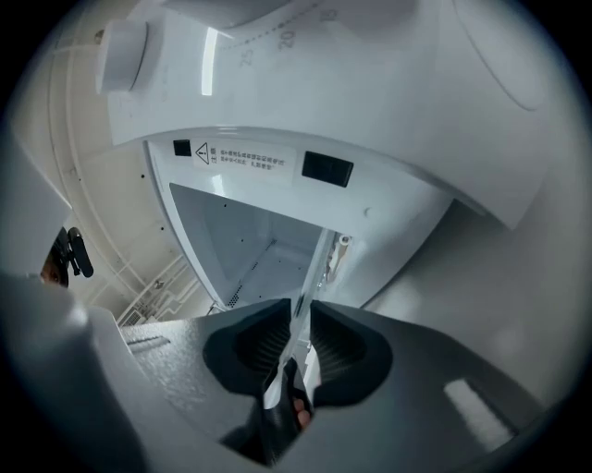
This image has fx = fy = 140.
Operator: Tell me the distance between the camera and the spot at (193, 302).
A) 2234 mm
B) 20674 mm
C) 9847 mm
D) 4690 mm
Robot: A
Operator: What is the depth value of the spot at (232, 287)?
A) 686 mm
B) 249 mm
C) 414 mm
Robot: B
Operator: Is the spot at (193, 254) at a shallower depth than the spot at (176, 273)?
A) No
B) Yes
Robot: B
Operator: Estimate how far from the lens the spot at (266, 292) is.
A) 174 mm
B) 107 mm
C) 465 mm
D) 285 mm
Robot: D
